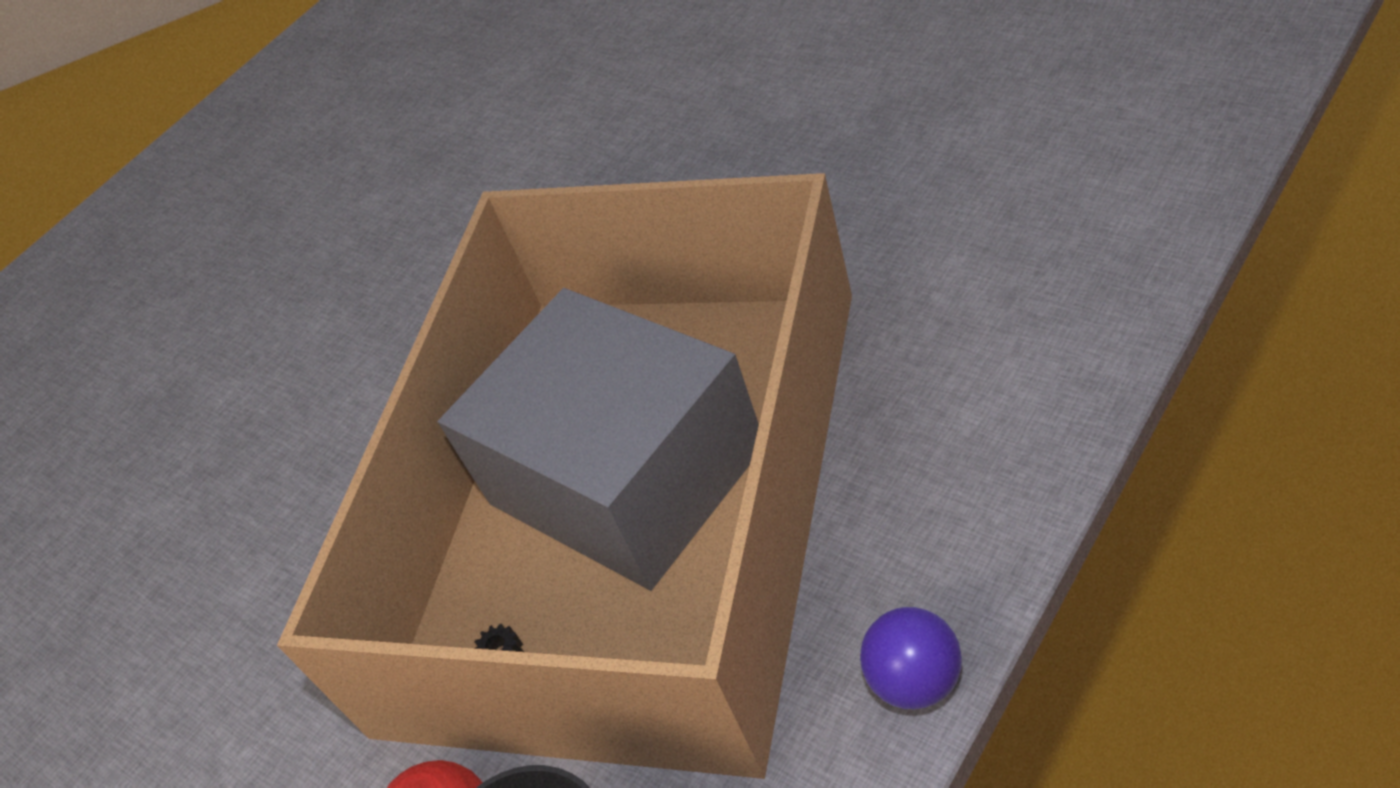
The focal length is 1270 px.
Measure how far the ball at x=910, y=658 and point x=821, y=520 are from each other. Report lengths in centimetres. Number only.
15.5
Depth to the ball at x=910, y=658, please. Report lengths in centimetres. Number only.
69.0
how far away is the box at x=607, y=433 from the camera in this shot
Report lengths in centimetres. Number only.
78.7
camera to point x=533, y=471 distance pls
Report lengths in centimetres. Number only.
78.6
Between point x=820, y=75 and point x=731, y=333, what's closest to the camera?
point x=731, y=333
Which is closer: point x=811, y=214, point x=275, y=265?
point x=811, y=214
